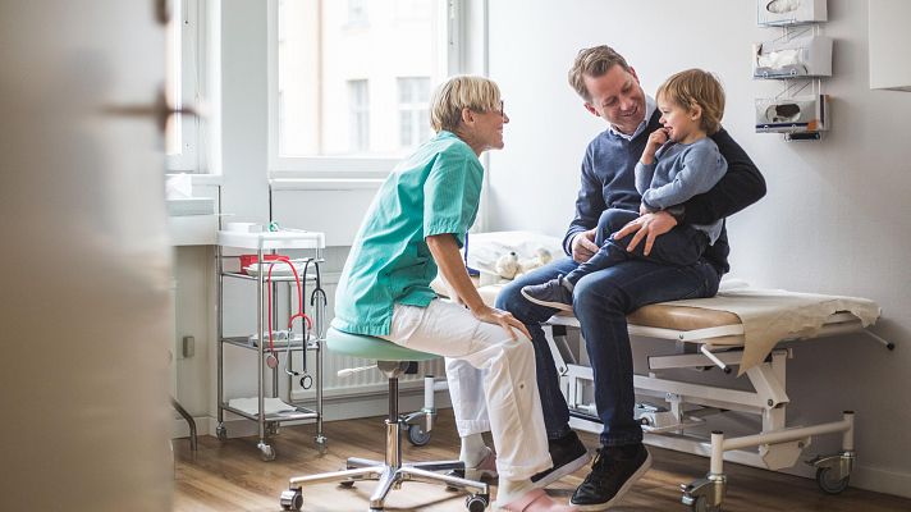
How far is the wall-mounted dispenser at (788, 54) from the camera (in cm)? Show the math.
Endpoints: (752, 60), (832, 57)
Actual size ≈ 22.9 cm
Apparent size = √((832 - 752)² + (60 - 57)²) = 80 px
Focal length ≈ 1070 px
Depth = focal length · actual size / apparent size = 1070 · 22.9 / 80 = 306.3 cm
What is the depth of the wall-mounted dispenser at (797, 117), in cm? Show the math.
Endpoints: (755, 119), (829, 116)
Actual size ≈ 21.5 cm
Apparent size = √((829 - 755)² + (119 - 116)²) = 74 px
Depth = focal length · actual size / apparent size = 1070 · 21.5 / 74 = 310.9 cm
